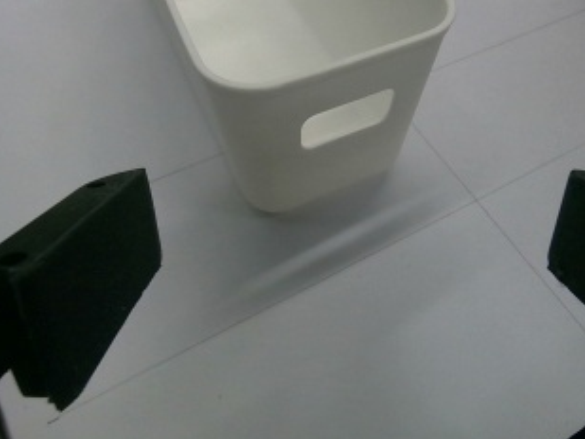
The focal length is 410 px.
Which is farther from the spot the photo was taken from, the surface at (264, 69) or the surface at (72, 324)?
The surface at (264, 69).
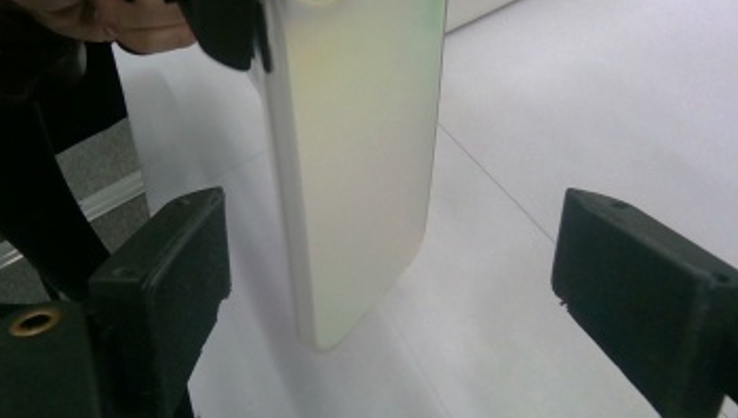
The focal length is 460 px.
Which is farther from the spot the photo was taken from, the surface at (593, 89) or the surface at (211, 347)?
The surface at (593, 89).
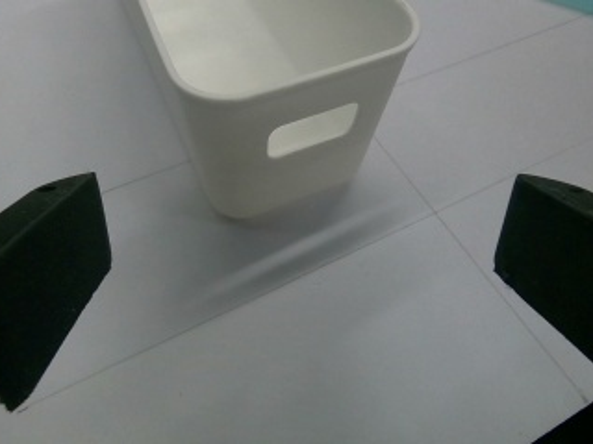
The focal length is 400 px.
Which is farther from the spot the photo was taken from, the surface at (580, 161) or the surface at (341, 333)?
The surface at (580, 161).
